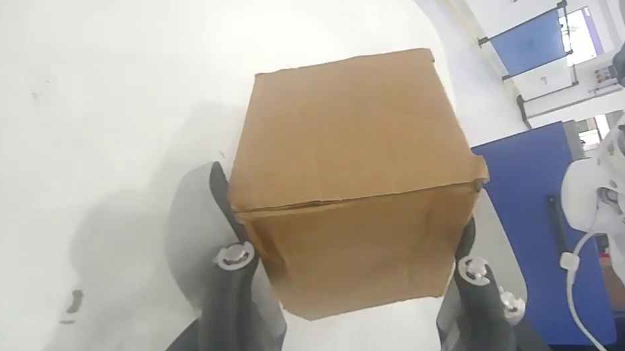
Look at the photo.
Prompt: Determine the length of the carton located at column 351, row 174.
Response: 10.8 cm

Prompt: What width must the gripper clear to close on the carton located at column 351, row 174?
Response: 7.5 cm

